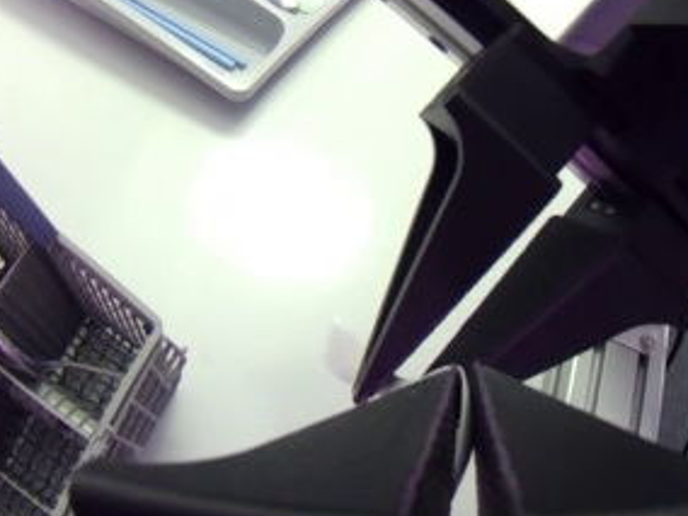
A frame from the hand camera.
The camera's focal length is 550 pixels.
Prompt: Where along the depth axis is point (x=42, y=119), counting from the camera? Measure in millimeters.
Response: 369mm

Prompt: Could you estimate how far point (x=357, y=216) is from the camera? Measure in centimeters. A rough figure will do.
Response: 39cm

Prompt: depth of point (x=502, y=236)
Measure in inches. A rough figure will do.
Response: 4in

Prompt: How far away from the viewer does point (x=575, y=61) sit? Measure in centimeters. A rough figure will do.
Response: 10cm

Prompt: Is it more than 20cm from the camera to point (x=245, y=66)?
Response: Yes

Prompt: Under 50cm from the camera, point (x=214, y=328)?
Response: Yes

